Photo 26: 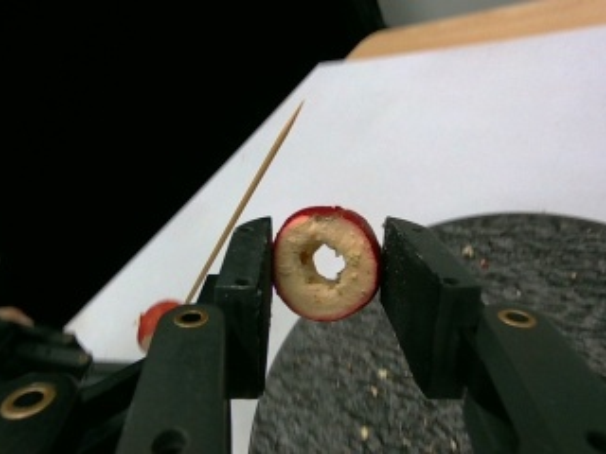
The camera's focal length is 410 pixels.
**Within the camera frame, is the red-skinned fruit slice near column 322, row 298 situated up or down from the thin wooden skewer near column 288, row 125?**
Down

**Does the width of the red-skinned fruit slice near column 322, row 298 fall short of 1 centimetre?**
No

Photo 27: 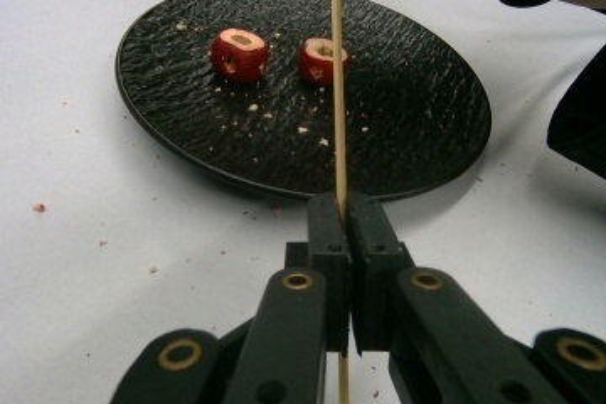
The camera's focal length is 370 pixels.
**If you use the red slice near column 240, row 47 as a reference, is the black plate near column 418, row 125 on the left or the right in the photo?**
Right

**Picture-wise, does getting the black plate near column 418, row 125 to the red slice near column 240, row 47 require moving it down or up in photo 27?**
Up

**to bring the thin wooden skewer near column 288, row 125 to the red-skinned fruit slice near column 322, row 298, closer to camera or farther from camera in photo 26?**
Closer

